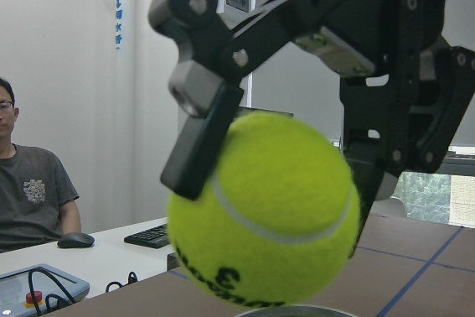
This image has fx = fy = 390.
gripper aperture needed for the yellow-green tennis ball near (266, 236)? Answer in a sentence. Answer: My estimate is 6.5cm.
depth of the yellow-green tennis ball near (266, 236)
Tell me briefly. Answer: 12.1cm from the camera.
